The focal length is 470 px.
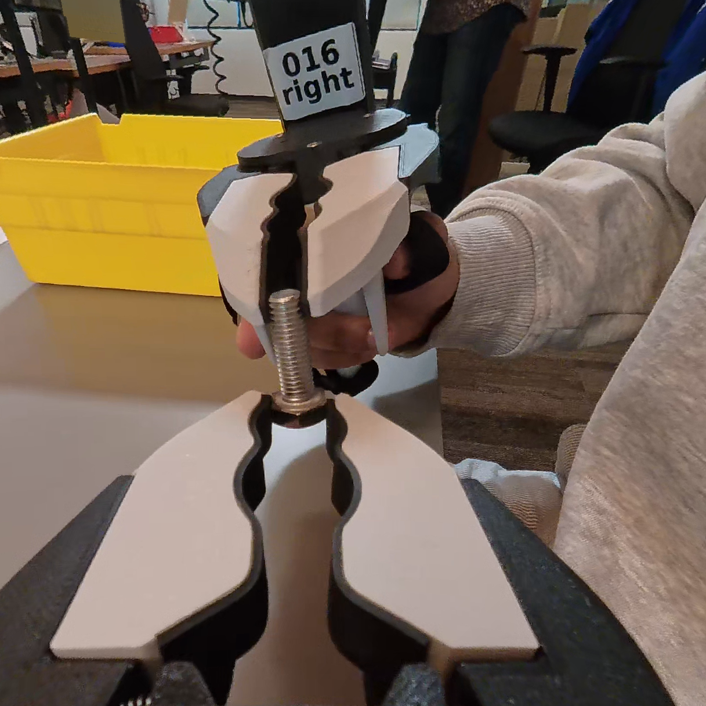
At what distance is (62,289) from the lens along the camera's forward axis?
40.4cm

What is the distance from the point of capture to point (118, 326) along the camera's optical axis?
35.6 centimetres

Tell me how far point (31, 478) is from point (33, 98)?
1.111 meters

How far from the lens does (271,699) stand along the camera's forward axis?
0.478 feet

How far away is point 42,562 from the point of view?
0.218ft

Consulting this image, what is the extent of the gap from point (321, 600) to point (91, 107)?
4.990ft

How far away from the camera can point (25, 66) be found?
0.993 meters

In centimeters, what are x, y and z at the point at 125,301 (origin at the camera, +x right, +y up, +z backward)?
(-19.4, 4.0, -39.2)

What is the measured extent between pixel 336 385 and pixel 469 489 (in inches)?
6.59

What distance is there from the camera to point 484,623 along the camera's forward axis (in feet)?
0.207

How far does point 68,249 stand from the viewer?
0.383 meters

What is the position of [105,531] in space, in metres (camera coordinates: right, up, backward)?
(-0.043, -0.031, -0.074)

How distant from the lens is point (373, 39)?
5.145ft

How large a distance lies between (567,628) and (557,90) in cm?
328.7

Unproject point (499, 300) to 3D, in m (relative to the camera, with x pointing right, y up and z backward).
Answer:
(0.085, 0.027, -0.294)

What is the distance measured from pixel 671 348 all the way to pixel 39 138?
0.503 metres

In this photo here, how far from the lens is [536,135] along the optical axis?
2.113 m
